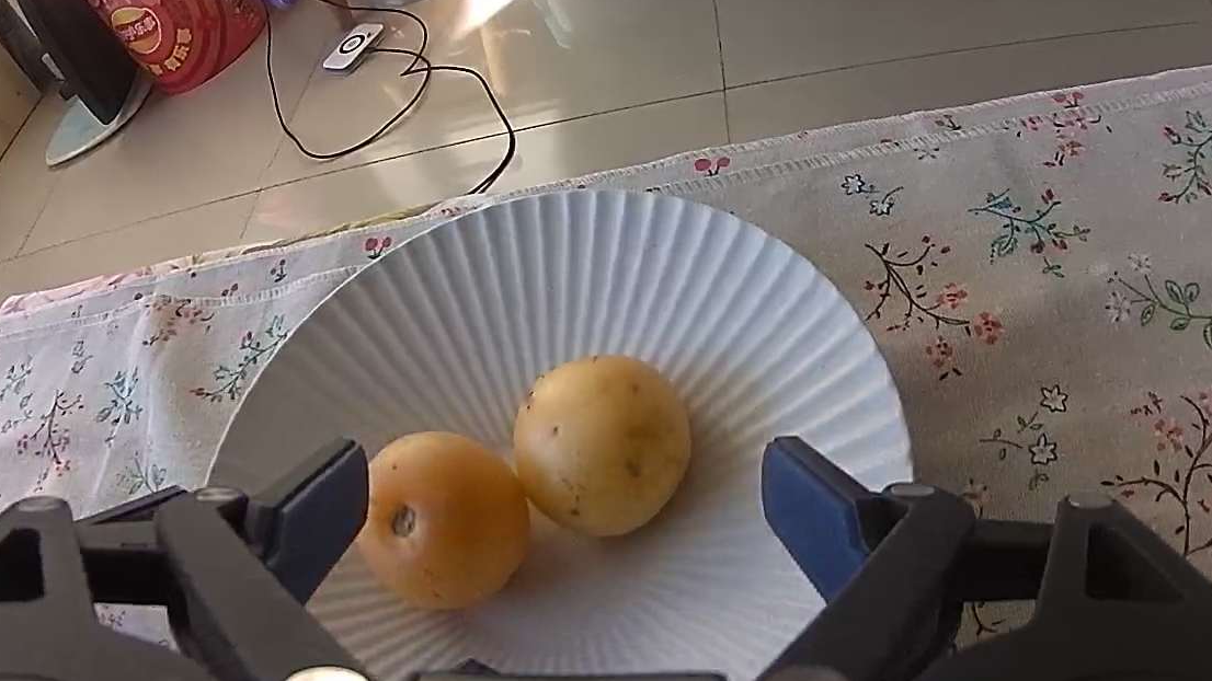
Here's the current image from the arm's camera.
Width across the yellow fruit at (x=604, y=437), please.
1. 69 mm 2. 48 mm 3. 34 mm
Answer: 2
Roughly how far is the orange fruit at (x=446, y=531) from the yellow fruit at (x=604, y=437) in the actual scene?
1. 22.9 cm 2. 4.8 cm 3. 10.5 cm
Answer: 2
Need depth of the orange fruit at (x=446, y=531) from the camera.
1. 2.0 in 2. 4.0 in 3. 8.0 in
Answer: 3
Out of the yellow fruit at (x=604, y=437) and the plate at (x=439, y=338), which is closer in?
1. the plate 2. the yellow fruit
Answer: 2
